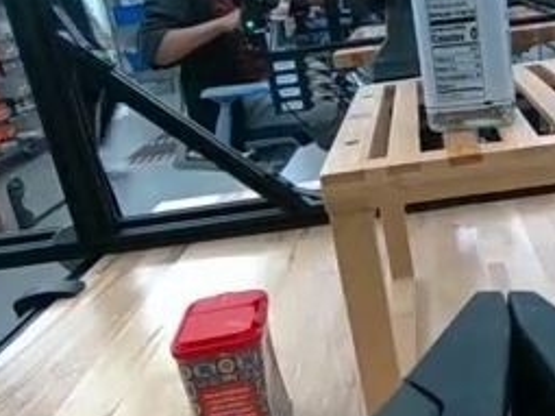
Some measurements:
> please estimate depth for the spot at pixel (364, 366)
35.5cm
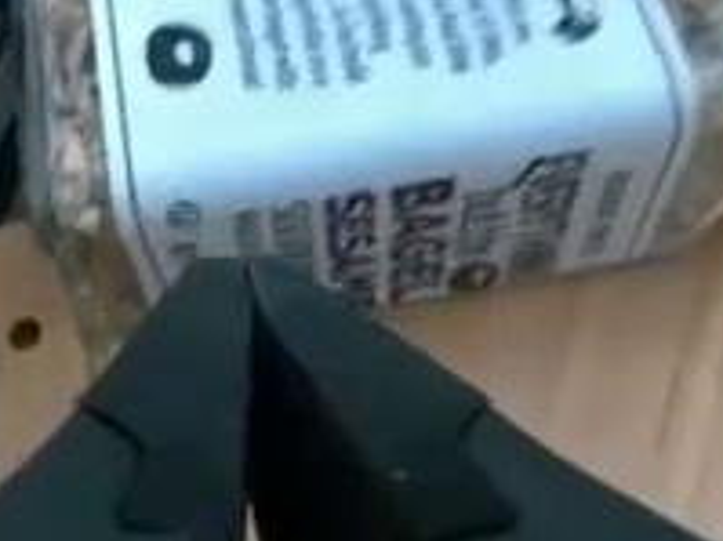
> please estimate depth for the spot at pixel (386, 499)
6.8cm
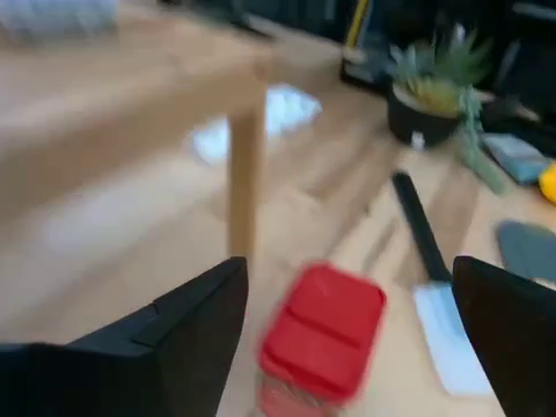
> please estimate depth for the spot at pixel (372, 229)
34.2cm
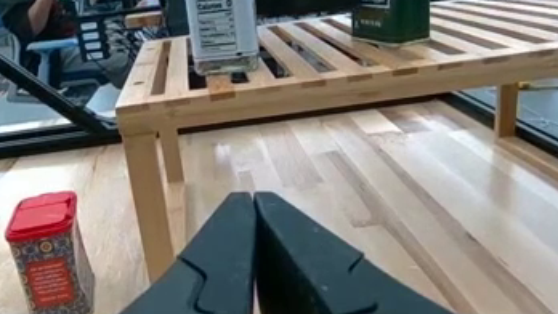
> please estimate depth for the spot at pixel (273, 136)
71.0cm
